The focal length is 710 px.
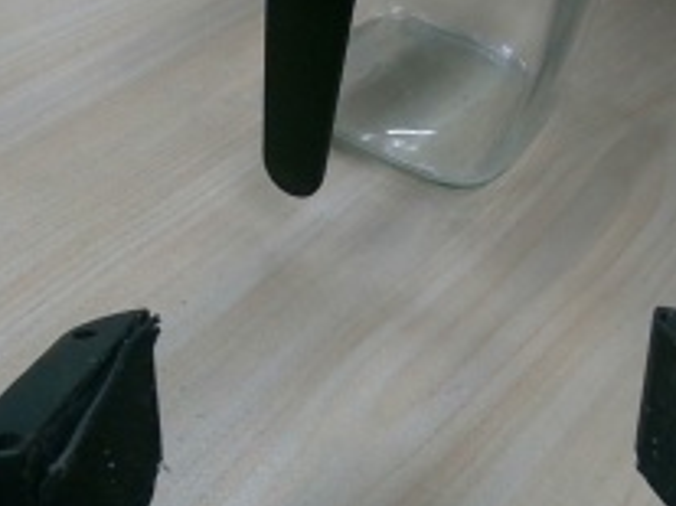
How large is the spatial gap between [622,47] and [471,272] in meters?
0.117

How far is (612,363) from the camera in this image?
161mm

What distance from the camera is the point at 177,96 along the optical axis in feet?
0.697

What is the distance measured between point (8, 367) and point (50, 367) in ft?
0.277

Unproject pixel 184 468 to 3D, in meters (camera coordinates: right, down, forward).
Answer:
(-0.031, 0.043, 0.139)

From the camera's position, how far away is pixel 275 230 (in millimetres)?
181

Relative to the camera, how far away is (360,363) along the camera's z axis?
157 mm

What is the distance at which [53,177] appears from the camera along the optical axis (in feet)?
0.618

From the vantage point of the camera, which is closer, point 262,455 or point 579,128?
point 262,455

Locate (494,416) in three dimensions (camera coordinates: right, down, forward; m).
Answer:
(0.034, 0.035, 0.151)

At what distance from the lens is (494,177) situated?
0.642 ft

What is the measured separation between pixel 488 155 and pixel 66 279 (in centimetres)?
11.5

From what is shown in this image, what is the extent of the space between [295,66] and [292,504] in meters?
0.086

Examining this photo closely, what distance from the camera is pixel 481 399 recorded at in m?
0.153

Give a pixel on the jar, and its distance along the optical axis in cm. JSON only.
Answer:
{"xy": [455, 70], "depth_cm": 22.4}

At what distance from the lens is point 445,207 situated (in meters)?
0.190

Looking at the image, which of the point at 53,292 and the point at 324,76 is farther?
the point at 53,292
